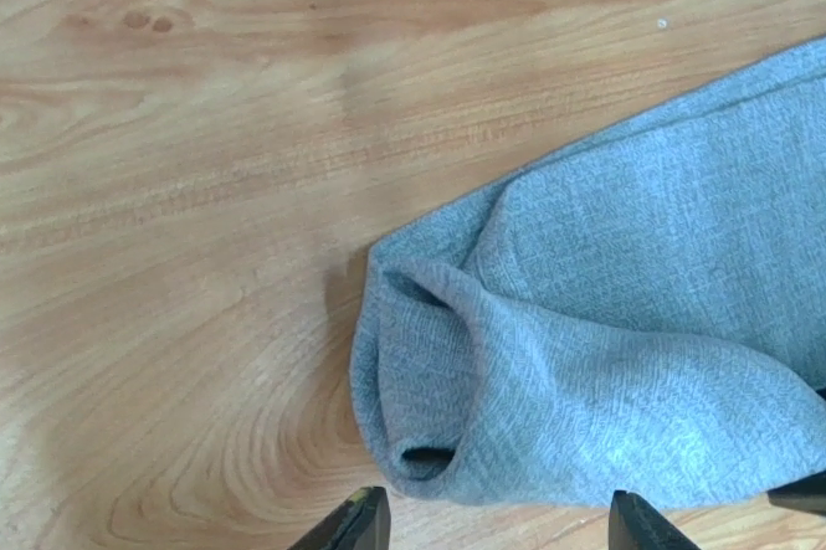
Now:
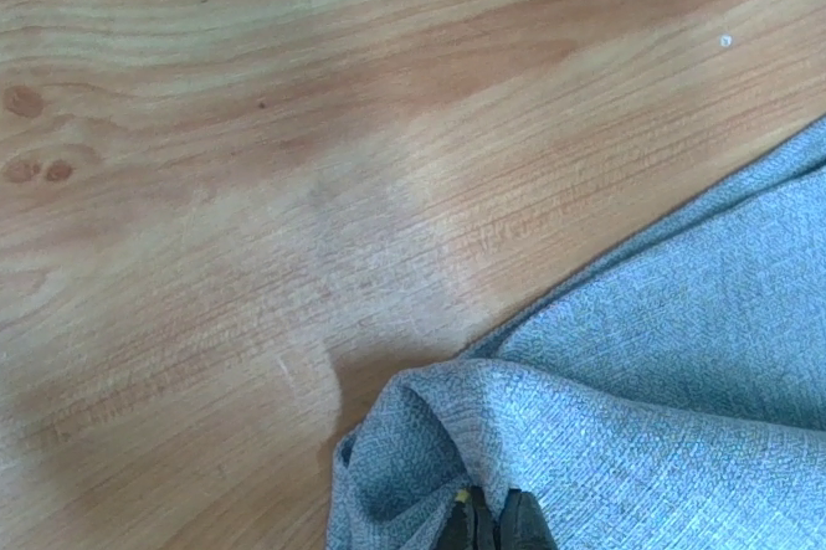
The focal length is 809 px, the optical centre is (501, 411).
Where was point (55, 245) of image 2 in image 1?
[153, 76]
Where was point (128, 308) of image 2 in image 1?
[200, 133]
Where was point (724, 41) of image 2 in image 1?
[661, 24]
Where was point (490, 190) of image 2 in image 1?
[477, 99]
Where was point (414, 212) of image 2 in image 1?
[418, 104]
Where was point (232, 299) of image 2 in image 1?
[277, 142]
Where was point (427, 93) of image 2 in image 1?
[434, 20]
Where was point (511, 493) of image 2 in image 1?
moved
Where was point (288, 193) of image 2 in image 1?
[326, 72]
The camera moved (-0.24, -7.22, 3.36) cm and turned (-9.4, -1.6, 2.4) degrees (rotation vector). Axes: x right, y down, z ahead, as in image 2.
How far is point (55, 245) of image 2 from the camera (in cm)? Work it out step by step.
Match in image 1: (153, 76)
Lens distortion: small
Without the rotation = (153, 76) rotated by (9.4, 1.6, -2.4) degrees = (134, -71)
Parallax in y = -71 - 245 = -316 px
Pixels from centre = -71 - 411 = -482 px
Depth = (focal length * move down - pixels from centre * move ahead) / parallax = (809 * (-7.22) - (-482) * 3.36) / (-316) = (-5840.98 - (-1619.52)) / (-316) = -4221.46 / (-316) = 13.4 cm
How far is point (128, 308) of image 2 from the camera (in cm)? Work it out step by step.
Match in image 1: (200, 133)
Lens distortion: small
Without the rotation = (200, 133) rotated by (9.4, 1.6, -2.4) degrees = (190, -8)
Parallax in y = -8 - 308 = -316 px
Pixels from centre = -8 - 411 = -419 px
Depth = (focal length * move down - pixels from centre * move ahead) / parallax = (809 * (-7.22) - (-419) * 3.36) / (-316) = (-5840.98 - (-1407.84)) / (-316) = -4433.14 / (-316) = 14.0 cm
